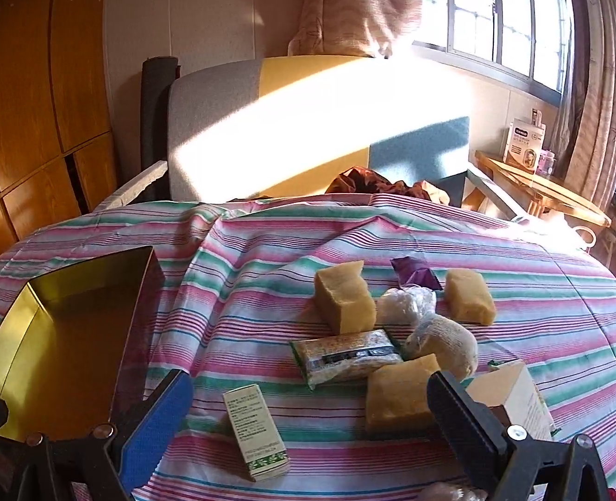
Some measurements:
**does the camera sit more than 20 cm from the striped worktop seen at x=547, y=288**
Yes.

**does the camera sit more than 10 cm from point x=92, y=411**
Yes.

**does the camera sit more than 8 cm from point x=489, y=404**
Yes.

